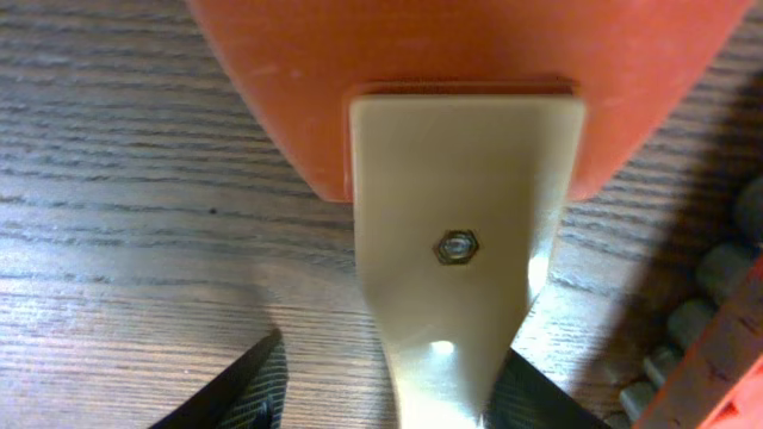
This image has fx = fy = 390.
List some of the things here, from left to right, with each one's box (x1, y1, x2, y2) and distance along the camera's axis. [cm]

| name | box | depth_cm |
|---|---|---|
| orange plastic part | [188, 0, 752, 201] | 5.7 |
| metal hex nut | [434, 230, 479, 265] | 6.6 |

